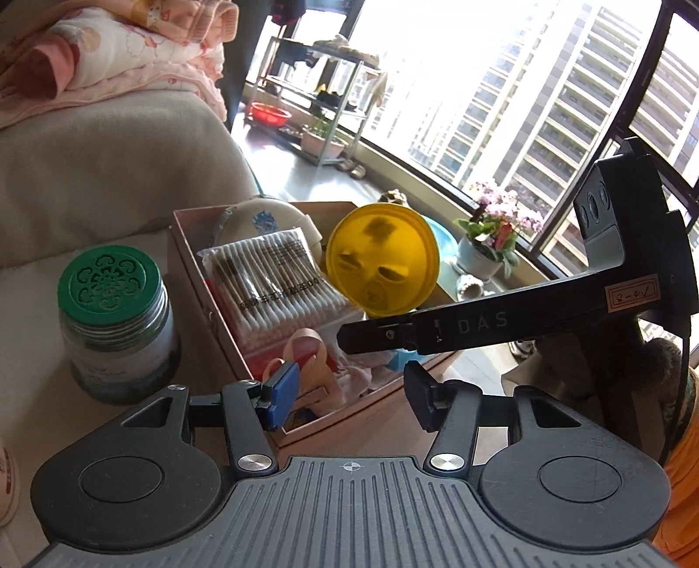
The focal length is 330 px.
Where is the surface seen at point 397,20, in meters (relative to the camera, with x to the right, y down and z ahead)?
(0.336, -1.925, 1.747)

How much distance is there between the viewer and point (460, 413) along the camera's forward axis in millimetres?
82

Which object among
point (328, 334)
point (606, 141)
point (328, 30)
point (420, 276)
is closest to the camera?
point (328, 334)

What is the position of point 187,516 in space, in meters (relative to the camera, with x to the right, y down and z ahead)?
(-0.029, 0.040, 0.042)

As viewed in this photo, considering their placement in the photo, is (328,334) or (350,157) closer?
(328,334)

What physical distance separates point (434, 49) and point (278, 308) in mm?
2308

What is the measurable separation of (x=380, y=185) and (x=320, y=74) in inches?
43.08

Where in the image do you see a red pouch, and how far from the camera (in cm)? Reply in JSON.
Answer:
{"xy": [306, 350], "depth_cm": 18.0}

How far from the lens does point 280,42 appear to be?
1859 millimetres

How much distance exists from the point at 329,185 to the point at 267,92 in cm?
146.3

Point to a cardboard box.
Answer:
[192,254]

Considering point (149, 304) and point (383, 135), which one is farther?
point (383, 135)

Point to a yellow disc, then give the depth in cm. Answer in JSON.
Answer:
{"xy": [382, 258], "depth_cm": 28.6}

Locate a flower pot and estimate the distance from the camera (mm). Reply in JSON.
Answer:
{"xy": [489, 249], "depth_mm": 1527}

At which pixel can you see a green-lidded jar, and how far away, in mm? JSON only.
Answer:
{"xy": [114, 315], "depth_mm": 132}

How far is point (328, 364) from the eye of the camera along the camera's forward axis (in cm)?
19.5

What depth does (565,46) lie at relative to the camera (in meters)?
1.22

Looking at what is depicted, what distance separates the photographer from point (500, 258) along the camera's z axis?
1548 millimetres

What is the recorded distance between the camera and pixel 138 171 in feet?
0.76

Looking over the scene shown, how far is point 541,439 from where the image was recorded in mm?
62

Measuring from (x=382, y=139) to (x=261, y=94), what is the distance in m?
1.31

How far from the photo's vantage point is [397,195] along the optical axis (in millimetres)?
1868
